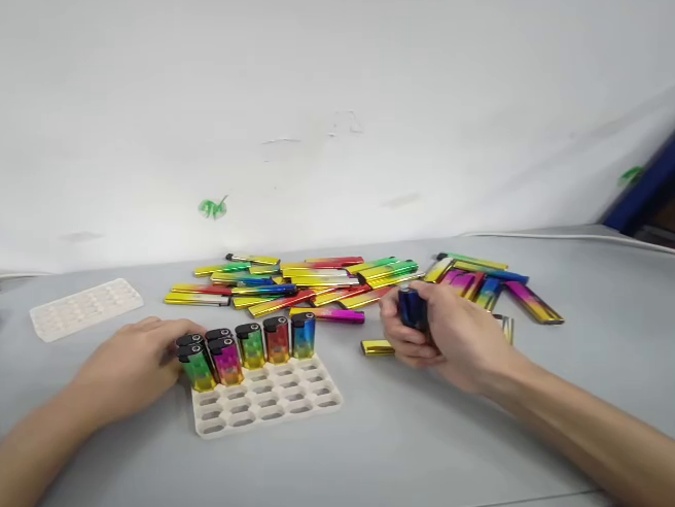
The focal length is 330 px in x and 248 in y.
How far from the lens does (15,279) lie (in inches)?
15.18

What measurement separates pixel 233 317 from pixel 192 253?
6.98 inches

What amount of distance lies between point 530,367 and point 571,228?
49.3 cm

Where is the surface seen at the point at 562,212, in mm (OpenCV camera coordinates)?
(335, -79, 626)

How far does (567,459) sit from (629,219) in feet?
1.868

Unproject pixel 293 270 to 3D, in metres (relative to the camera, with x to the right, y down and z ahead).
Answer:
(-0.058, 0.030, 0.421)

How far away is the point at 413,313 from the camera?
278 millimetres

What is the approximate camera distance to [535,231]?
0.630 meters

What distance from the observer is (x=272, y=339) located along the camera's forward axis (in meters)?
0.281

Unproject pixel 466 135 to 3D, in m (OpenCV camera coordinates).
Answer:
(0.152, -0.193, 0.483)

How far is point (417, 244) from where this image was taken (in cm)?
57.3

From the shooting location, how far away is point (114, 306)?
33.3cm

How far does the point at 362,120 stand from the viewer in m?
0.430

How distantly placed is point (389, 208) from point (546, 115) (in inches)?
9.05

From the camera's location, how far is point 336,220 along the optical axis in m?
0.497

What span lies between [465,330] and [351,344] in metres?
0.129

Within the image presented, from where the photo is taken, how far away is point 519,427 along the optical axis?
260mm

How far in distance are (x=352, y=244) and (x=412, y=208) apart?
0.349 feet
